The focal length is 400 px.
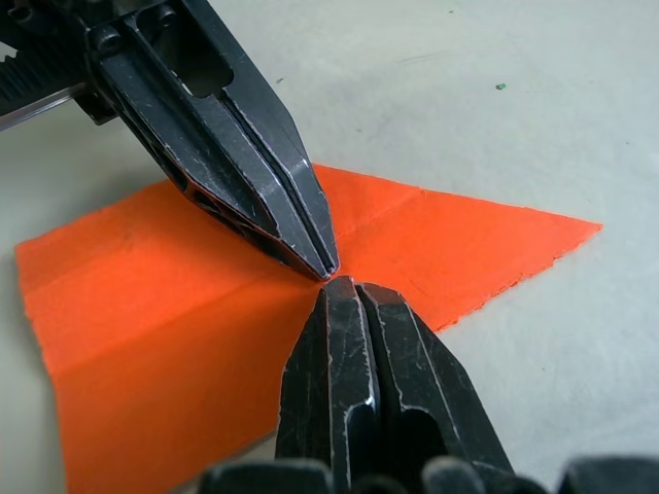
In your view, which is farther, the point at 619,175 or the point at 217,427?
the point at 619,175

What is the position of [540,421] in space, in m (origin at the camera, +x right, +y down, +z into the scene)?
(0.047, 0.040, 0.089)

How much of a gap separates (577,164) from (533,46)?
6.3 cm

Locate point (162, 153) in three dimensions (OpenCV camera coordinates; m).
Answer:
(-0.042, -0.023, 0.099)

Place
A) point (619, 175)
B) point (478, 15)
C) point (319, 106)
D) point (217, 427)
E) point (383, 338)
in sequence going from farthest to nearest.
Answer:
point (478, 15), point (319, 106), point (619, 175), point (217, 427), point (383, 338)

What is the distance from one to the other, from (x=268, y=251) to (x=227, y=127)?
0.114 feet

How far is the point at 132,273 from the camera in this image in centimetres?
10.9

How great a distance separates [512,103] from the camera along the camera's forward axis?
0.14 m

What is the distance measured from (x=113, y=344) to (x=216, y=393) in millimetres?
30

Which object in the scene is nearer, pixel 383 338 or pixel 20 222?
pixel 383 338

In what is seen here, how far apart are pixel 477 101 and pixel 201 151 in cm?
10.0

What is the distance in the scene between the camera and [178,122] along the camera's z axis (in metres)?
0.09

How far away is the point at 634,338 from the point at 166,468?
113 mm

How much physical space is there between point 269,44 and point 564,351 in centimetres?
15.2

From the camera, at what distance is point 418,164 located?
0.13m

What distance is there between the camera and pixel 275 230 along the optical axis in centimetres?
9.8

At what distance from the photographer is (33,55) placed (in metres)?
0.10

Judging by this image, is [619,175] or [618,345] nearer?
[618,345]

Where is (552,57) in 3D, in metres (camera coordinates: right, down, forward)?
(0.086, -0.073, 0.154)

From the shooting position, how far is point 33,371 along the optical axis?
10.0cm

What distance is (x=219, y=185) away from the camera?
0.10 m

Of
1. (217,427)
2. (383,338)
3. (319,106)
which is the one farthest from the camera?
(319,106)

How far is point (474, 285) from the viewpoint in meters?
0.10
